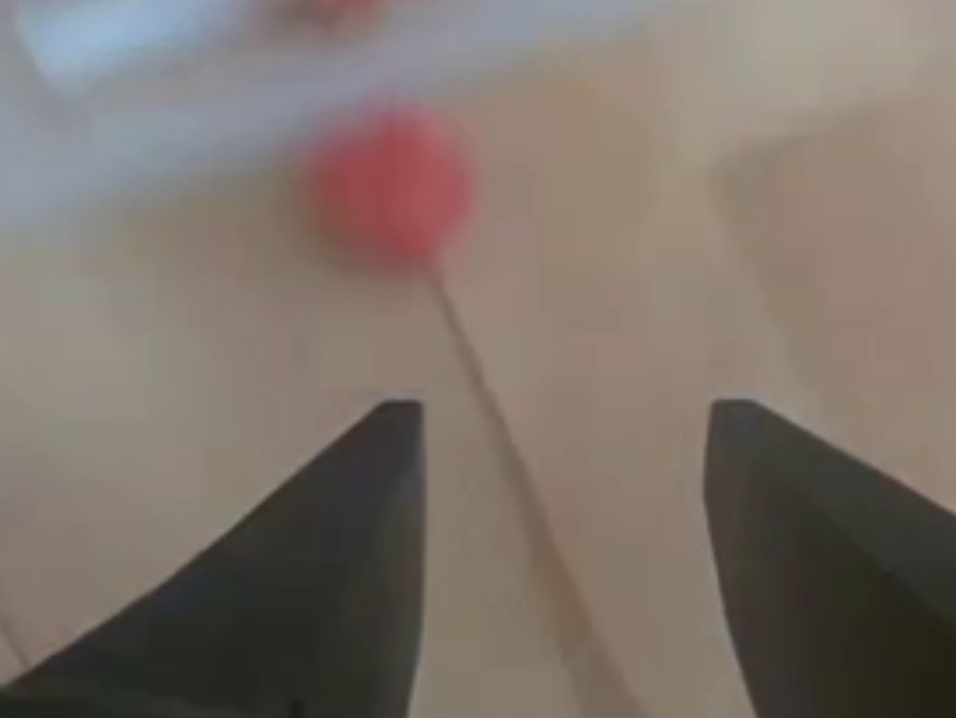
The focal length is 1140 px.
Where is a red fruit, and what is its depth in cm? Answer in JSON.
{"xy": [386, 183], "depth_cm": 16.4}
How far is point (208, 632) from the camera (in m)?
0.062
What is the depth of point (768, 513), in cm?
8.9
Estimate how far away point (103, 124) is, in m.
0.173
